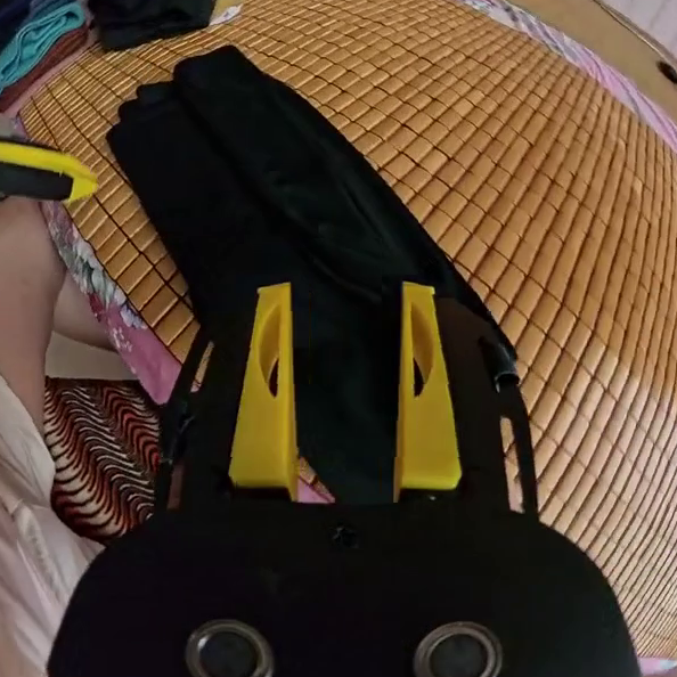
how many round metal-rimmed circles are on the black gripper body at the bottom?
two
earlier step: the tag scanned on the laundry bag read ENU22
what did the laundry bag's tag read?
ENU22
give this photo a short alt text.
a gripper with yellow fingers reaches over a folded black garment on a tan mat made of small tiles.
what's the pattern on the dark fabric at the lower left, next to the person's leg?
wavy zigzag stripes
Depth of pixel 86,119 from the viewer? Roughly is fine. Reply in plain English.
Pixel 86,119 lies at roughly 312 mm from the camera.
